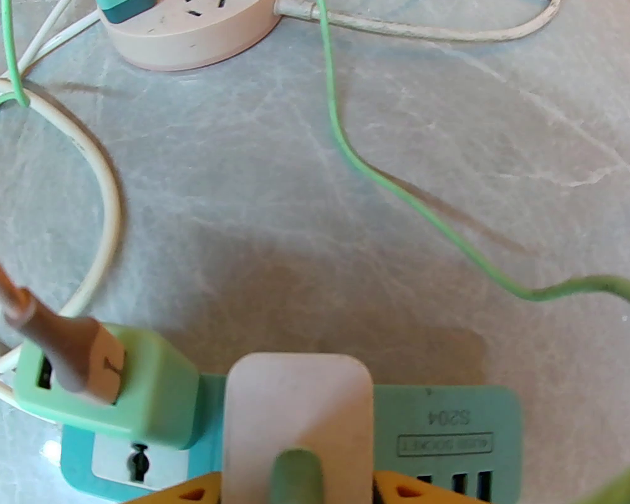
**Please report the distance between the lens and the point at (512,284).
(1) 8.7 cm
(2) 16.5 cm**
(2) 16.5 cm

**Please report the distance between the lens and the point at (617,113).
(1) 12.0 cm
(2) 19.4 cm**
(2) 19.4 cm

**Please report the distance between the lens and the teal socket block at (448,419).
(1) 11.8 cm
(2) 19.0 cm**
(1) 11.8 cm

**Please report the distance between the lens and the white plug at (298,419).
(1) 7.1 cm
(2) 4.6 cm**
(1) 7.1 cm

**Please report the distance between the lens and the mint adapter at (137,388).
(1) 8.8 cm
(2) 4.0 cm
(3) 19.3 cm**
(1) 8.8 cm

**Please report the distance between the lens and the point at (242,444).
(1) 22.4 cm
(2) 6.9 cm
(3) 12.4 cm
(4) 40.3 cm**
(2) 6.9 cm

